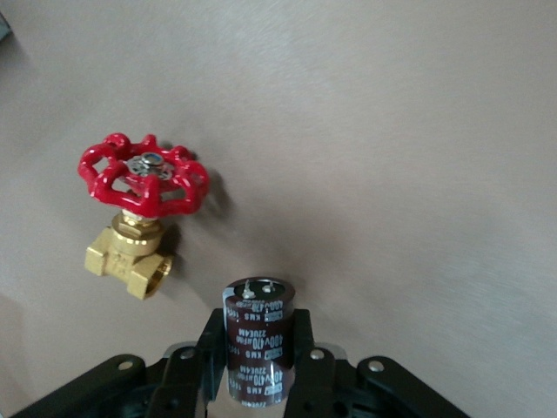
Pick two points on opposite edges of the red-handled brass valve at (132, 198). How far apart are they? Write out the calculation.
Actual span: about 6.9 cm
Opposite edges: (97, 274), (158, 145)
Apparent span = sqrt((158 - 97)^2 + (274 - 145)^2) = 143 px
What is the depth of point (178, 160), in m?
0.148
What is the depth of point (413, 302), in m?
0.162
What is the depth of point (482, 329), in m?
0.159
